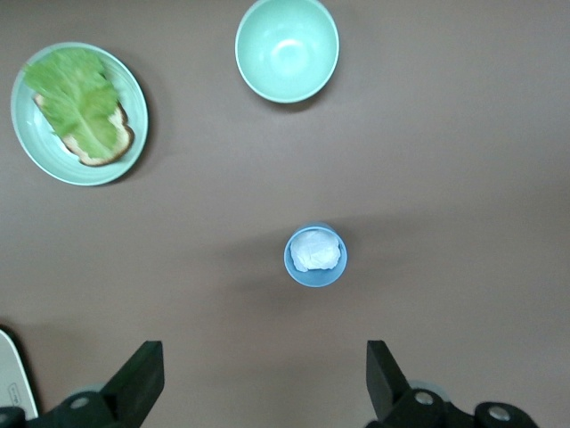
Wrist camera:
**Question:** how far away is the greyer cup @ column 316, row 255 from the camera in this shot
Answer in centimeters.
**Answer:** 47.6 centimeters

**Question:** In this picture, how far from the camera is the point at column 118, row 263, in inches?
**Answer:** 21.8 inches

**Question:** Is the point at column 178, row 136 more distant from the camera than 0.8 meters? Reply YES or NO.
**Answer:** NO

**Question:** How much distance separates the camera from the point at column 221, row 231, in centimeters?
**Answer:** 53.8 centimeters

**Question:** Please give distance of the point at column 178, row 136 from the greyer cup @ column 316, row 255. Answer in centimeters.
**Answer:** 27.1 centimeters

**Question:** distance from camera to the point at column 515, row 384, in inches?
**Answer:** 21.9 inches

